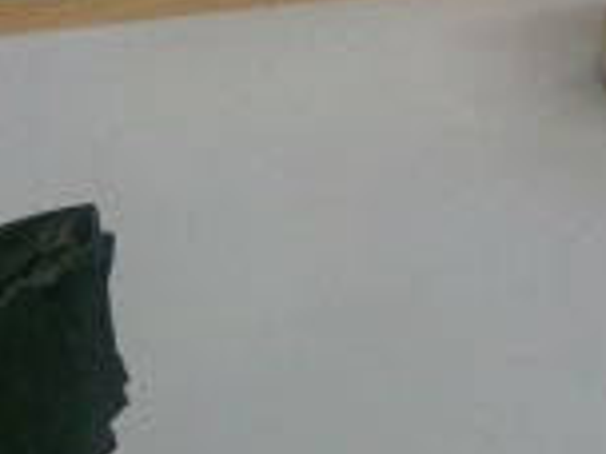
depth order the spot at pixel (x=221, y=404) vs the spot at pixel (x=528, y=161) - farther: The spot at pixel (x=528, y=161)
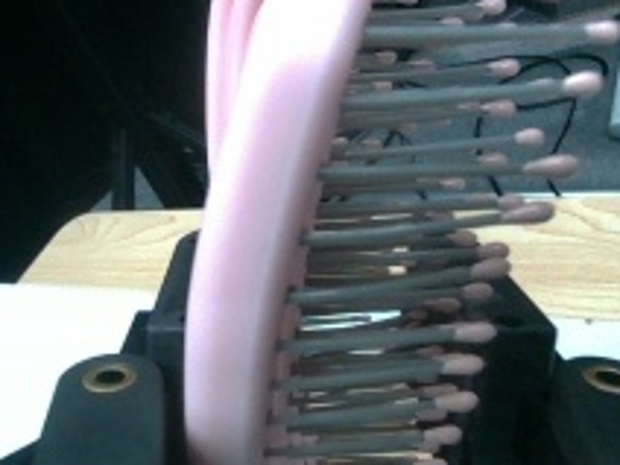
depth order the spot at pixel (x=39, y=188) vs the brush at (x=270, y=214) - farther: The spot at pixel (x=39, y=188)
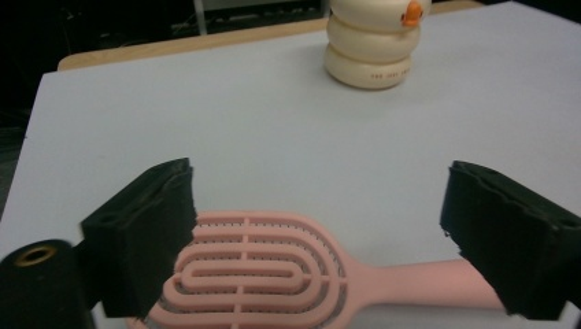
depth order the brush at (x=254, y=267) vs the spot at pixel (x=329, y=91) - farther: The spot at pixel (x=329, y=91)
